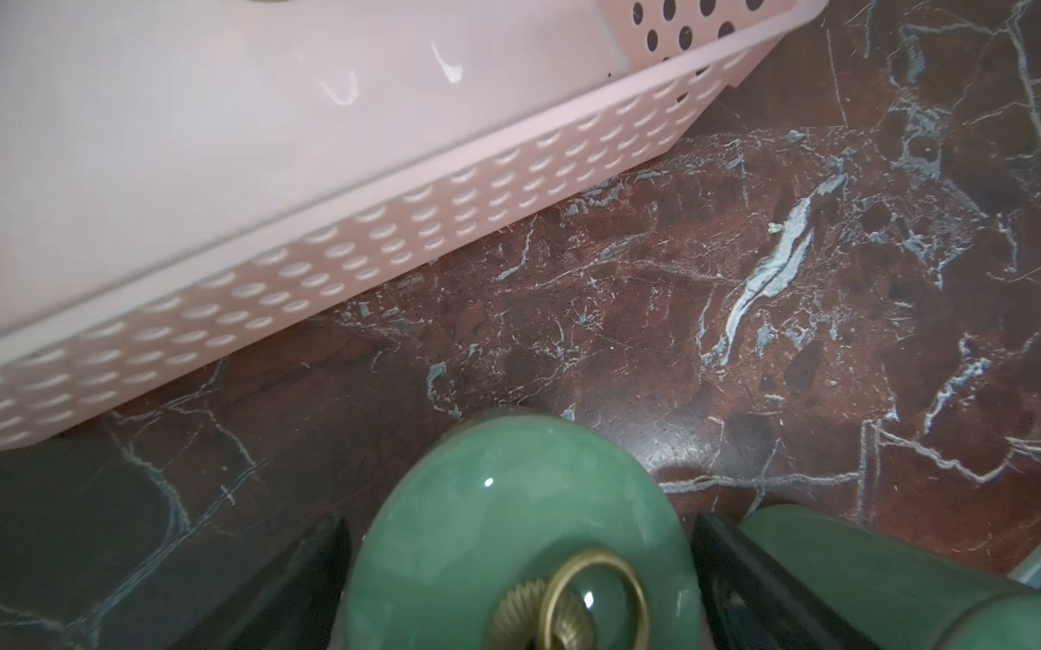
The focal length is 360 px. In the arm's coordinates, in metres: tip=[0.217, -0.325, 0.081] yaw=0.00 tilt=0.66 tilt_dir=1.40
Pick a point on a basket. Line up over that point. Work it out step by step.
Basket: at (186, 226)
Where the gripper would land: (520, 529)
Gap right in the image ≈ -0.141 m
Gap up in the image ≈ 0.103 m
Image right, in the arm's axes = (cos(yaw), sin(yaw)) = (cos(0.00), sin(0.00)) = (1.000, 0.000)
Image up, in the arm's axes = (-sin(yaw), cos(yaw)) = (0.000, 1.000)
Move = gap right · image right + gap up · image up = -0.141 · (1.000, 0.000) + 0.103 · (0.000, 1.000) = (-0.141, 0.103) m
Target = tip + move = (0.217, -0.325) + (-0.141, 0.103) = (0.076, -0.222) m
Distance to move = √((-0.141)² + 0.103²) = 0.175 m
Lined up to begin with (within 0.02 m)? 0.175 ≥ 0.02, so no
